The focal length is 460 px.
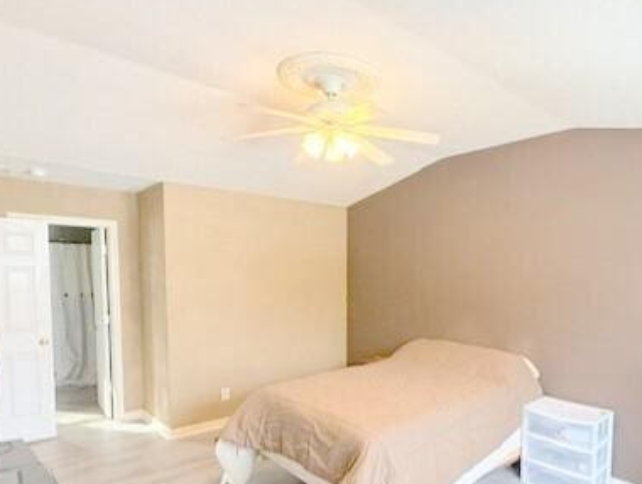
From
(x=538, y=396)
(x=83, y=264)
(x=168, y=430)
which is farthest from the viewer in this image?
(x=83, y=264)

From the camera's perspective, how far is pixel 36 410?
4.31m

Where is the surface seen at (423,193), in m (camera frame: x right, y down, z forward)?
(0.96, -0.43, 4.22)

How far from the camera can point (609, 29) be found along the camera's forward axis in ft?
5.19

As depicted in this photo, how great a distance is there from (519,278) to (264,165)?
2256mm

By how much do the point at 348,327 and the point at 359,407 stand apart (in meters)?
2.44

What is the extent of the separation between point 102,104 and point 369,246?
102 inches

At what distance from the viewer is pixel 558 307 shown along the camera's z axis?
3.09 metres

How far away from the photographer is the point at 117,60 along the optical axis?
2.63 m

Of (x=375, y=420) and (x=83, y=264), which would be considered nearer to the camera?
(x=375, y=420)

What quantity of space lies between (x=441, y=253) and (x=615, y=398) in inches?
72.2

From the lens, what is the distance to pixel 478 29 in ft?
5.89

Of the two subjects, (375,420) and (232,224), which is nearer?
(375,420)

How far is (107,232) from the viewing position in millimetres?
4754

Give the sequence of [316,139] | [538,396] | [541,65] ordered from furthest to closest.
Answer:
[538,396], [316,139], [541,65]

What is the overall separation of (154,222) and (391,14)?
3.14 meters

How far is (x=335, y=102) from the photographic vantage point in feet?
7.85

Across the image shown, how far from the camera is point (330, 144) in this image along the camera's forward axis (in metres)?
2.54

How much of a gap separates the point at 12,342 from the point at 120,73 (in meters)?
2.75

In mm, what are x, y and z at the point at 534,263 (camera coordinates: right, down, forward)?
(1625, 155, 3264)

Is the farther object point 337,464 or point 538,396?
point 538,396

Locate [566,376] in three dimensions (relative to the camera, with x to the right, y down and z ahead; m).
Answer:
(1.79, 0.97, 2.99)

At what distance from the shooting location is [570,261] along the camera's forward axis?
3.04 m
